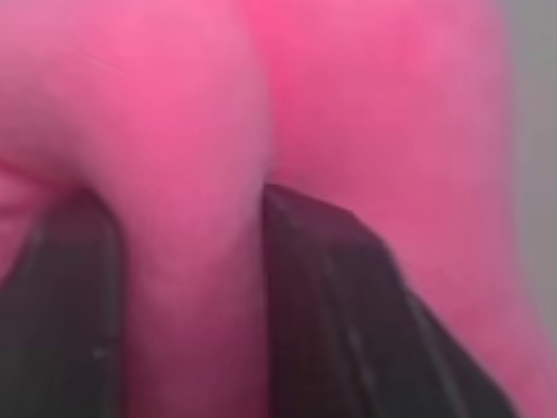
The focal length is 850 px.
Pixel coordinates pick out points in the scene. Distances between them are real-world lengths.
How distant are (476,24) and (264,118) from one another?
0.033 m

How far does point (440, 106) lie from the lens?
0.329 ft

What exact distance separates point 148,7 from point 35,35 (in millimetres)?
12

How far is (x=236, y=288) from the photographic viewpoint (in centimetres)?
8.3

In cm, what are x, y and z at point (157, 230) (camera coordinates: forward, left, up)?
(7.8, 1.1, -0.2)

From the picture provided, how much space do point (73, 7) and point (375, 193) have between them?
40 millimetres

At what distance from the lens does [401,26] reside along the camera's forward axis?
9.8cm

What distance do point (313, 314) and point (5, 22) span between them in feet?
0.143

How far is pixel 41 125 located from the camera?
0.082 m

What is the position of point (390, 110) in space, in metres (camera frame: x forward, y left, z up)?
(0.098, -0.012, 0.011)

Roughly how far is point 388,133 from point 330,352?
0.037m

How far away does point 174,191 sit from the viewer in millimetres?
77

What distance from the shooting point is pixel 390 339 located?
0.224 ft

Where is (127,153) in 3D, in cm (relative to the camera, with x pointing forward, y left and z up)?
(7.7, 1.4, 0.5)

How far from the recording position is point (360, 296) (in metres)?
0.071

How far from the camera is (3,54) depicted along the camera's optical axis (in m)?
0.083

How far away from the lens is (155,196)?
77mm

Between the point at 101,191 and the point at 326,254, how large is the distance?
22 mm
